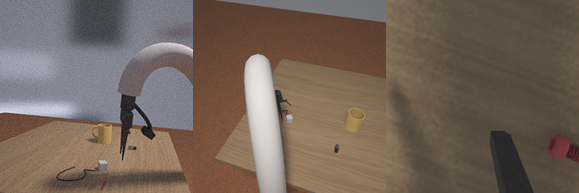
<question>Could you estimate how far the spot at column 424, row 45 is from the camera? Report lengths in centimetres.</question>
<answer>18 centimeters.</answer>
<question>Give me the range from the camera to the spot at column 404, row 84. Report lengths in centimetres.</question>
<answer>20 centimeters.</answer>
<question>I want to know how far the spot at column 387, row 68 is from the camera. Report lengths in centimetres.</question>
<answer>19 centimeters.</answer>
